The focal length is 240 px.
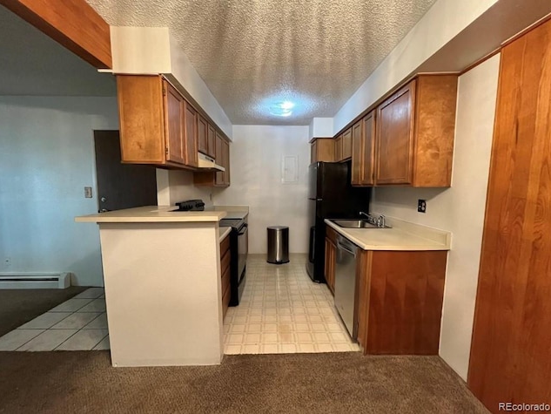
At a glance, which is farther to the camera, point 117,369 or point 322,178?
point 322,178

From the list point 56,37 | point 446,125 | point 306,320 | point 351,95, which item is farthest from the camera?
point 351,95

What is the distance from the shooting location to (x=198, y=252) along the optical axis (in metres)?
1.71

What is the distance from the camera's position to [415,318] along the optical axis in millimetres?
1817

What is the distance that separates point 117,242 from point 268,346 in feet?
4.73

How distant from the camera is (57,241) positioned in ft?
10.1

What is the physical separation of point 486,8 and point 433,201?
126cm

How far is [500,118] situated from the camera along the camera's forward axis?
133cm

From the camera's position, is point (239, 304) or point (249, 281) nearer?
point (239, 304)

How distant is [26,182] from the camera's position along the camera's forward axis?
9.75 feet

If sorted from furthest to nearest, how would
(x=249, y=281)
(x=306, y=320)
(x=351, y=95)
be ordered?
(x=249, y=281) → (x=351, y=95) → (x=306, y=320)

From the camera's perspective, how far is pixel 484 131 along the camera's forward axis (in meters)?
1.47

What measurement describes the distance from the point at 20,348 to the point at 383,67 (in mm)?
3847

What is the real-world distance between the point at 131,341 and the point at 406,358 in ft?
6.85

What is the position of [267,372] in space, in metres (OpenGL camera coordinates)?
(-0.06, -1.20, -1.70)

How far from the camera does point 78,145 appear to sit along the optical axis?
296 cm

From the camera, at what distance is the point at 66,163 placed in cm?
297

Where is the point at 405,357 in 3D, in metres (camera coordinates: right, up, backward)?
(1.01, -1.17, -1.82)

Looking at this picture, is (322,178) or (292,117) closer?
(322,178)

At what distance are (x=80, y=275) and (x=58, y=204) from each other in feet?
3.18

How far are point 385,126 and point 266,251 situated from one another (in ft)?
10.2

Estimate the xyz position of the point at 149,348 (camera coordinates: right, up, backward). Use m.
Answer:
(-0.95, -1.06, -1.77)

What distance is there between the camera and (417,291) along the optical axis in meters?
1.81
